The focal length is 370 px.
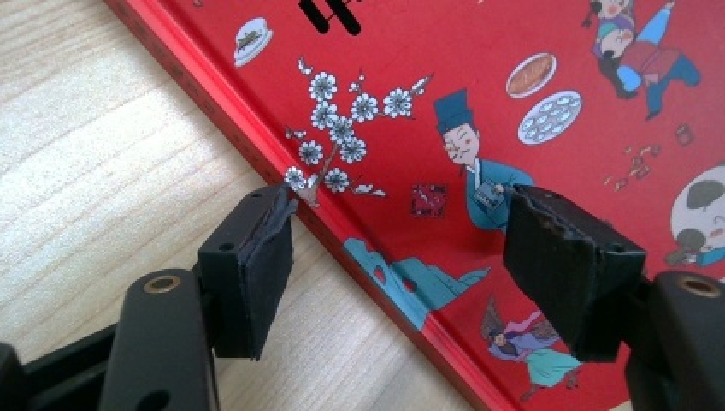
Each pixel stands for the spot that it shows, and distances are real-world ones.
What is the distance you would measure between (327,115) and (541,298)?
6.2 cm

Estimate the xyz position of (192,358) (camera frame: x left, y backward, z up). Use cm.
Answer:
(2.1, -4.6, -1.9)

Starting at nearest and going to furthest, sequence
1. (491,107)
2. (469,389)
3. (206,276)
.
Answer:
1. (206,276)
2. (491,107)
3. (469,389)

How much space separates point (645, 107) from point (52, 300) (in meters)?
0.14

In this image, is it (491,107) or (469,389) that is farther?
(469,389)

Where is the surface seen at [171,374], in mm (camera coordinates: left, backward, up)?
(22, -43, -20)

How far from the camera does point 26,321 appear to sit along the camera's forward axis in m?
0.07

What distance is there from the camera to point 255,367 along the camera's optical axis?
0.317 ft

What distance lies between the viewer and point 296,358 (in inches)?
4.05

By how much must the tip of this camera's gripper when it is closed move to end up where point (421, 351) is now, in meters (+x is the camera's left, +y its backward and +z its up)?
(-0.010, -0.012, -0.042)

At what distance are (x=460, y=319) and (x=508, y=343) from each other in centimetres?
1.6

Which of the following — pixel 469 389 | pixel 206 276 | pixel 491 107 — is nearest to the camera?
pixel 206 276

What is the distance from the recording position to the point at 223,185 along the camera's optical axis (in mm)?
101

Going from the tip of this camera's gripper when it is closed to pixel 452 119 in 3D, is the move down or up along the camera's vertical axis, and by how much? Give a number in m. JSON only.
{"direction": "up", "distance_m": 0.028}

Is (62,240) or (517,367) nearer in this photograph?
(62,240)

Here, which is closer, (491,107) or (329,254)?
(491,107)

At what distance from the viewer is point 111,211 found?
0.09 metres

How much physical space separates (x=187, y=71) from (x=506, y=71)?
7.3 centimetres

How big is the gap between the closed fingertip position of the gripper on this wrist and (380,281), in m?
0.02

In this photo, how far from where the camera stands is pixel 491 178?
9.4 centimetres

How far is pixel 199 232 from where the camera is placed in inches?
3.75

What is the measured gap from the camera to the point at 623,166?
0.297 ft

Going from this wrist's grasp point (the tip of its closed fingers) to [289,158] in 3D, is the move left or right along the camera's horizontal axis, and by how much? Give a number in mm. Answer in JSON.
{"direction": "left", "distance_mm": 27}

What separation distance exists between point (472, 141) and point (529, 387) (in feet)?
0.25

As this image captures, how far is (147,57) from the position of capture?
0.10 m

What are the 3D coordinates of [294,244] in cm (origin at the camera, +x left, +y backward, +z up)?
(2.0, -10.9, -1.1)
